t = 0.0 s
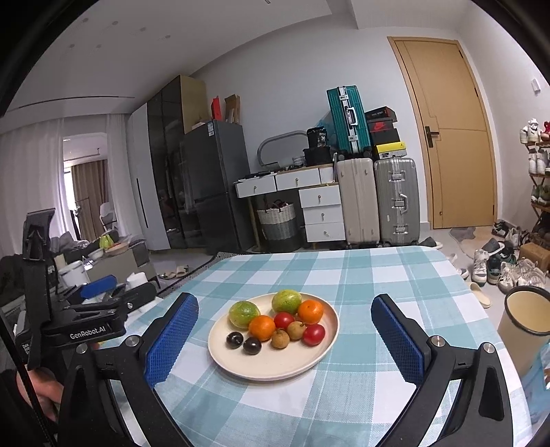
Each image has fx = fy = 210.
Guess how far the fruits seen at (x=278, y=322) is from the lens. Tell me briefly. The depth of the fruits seen at (x=278, y=322) is 0.30 m.
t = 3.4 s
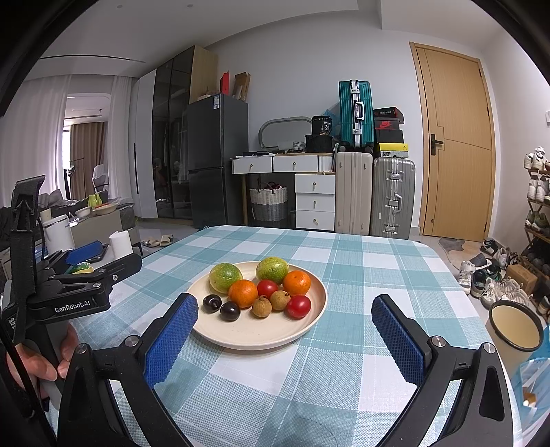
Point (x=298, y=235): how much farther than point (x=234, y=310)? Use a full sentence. The difference in camera distance, point (x=298, y=235) minus point (x=234, y=310), is 0.34 m.
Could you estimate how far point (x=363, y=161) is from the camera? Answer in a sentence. The distance from the camera to point (x=363, y=161) comes out to 1.48 m.
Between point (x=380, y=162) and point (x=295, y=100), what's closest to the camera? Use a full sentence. When point (x=380, y=162) and point (x=295, y=100) are compared by distance to the camera, the closer is point (x=380, y=162).
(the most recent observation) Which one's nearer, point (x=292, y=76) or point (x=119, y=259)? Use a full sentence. Between point (x=292, y=76) and point (x=119, y=259), the one more in the foreground is point (x=119, y=259).
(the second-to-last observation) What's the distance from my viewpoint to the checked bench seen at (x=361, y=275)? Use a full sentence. In camera coordinates, the checked bench seen at (x=361, y=275) has a depth of 0.44 m.
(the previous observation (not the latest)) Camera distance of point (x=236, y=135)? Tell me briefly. The picture puts point (x=236, y=135) at a depth of 2.12 m.
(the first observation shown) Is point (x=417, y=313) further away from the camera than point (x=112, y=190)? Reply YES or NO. NO
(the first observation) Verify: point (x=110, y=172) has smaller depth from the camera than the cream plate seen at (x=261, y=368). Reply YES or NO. NO
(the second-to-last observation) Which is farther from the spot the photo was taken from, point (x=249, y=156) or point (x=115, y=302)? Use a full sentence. Of the two, point (x=249, y=156) and point (x=115, y=302), the farther is point (x=249, y=156).
